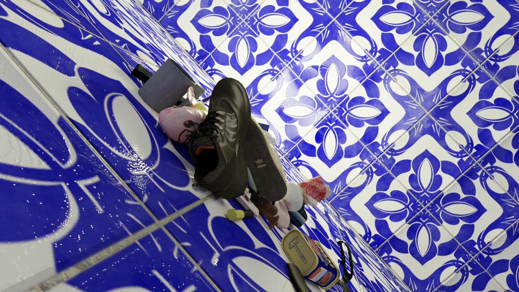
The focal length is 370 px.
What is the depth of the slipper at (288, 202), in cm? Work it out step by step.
Edges: (287, 181), (287, 228)
Actual size parallel to the image plane ≈ 14.0 cm
Size in the image = 228 − 181 = 47 px
Depth = focal length × actual size / size in the image = 370 × 14.0 / 47 = 110.2 cm
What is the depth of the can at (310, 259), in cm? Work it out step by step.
Edges: (288, 231), (333, 285)
Actual size parallel to the image plane ≈ 15.1 cm
Size in the image = √((333 − 288)² + (285 − 231)²) = 70 px
Depth = focal length × actual size / size in the image = 370 × 15.1 / 70 = 79.8 cm
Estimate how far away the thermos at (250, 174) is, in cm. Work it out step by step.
Edges: (267, 131), (252, 189)
Actual size parallel to the image plane ≈ 15.8 cm
Size in the image = √((267 − 252)² + (189 − 131)²) = 60 px
Depth = focal length × actual size / size in the image = 370 × 15.8 / 60 = 97.4 cm
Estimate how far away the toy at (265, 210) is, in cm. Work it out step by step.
Edges: (248, 186), (274, 225)
Actual size parallel to the image plane ≈ 11.0 cm
Size in the image = √((274 − 248)² + (225 − 186)²) = 47 px
Depth = focal length × actual size / size in the image = 370 × 11.0 / 47 = 86.6 cm
